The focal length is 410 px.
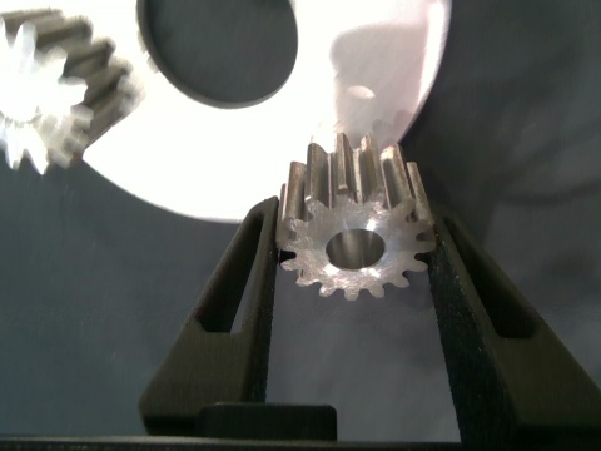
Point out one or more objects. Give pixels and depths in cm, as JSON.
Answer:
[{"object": "smaller gear", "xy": [318, 241], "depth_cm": 10.4}, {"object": "white disc", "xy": [378, 63], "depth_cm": 13.2}, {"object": "larger gear", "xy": [6, 85], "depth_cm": 10.9}]

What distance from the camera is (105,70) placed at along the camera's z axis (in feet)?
0.407

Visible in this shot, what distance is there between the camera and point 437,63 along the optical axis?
5.30 inches

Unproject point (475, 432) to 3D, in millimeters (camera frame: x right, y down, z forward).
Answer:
(35, 42, 80)

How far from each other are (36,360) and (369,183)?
0.722ft

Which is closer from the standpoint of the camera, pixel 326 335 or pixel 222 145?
pixel 222 145

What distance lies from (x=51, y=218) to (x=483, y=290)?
17.0 cm

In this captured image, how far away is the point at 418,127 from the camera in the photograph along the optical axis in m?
0.147

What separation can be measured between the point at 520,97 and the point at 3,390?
30.4 cm

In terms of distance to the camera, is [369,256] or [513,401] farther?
[369,256]

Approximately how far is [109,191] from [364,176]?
0.114 meters

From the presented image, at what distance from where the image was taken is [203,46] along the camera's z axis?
135 millimetres

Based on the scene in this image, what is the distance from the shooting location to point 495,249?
17.6 cm

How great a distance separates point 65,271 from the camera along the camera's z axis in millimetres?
190

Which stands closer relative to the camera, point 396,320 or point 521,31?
point 521,31

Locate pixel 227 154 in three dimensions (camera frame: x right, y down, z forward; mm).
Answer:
(-27, -26, 150)

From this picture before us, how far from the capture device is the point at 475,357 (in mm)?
79

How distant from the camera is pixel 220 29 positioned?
13.2cm
